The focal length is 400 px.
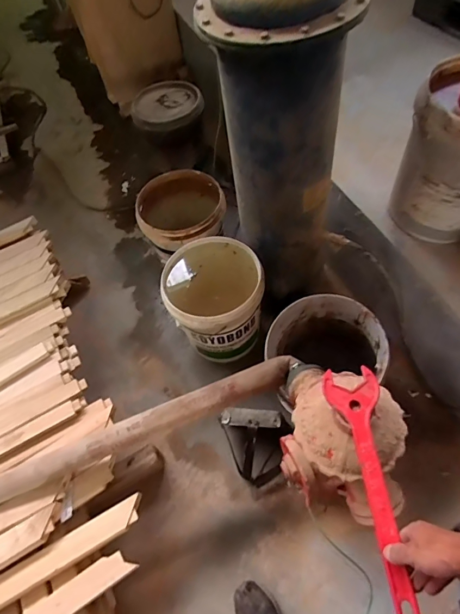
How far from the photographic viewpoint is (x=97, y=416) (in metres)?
1.070

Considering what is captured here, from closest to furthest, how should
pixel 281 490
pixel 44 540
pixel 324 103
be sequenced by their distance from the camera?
pixel 324 103
pixel 44 540
pixel 281 490

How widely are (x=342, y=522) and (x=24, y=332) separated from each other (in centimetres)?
107.3

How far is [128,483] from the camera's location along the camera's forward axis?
1.097 metres

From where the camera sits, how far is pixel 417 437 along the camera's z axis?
1171 millimetres

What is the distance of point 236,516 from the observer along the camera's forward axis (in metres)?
1.113

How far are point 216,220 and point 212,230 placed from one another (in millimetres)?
34

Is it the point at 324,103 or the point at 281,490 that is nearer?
the point at 324,103

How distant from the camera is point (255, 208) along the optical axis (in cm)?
106.5

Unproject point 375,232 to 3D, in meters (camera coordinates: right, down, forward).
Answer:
(0.411, -0.211, 1.113)

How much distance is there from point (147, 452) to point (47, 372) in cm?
37.4

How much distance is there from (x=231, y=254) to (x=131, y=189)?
79.5cm

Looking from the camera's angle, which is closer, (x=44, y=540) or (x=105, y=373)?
(x=44, y=540)

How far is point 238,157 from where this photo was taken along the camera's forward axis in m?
0.965

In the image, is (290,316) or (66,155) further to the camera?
(66,155)

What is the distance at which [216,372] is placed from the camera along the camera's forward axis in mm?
1369

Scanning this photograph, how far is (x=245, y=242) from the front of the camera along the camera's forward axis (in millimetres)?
1188

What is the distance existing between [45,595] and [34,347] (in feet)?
2.042

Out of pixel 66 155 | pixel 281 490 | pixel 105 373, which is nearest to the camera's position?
pixel 281 490

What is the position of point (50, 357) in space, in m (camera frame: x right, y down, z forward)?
(-0.532, 0.149, 1.169)

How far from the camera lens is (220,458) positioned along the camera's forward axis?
3.986 feet

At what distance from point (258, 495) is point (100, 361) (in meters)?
0.667

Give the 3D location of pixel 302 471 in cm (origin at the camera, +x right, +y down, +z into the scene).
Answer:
(15.0, 34.0, 82.0)
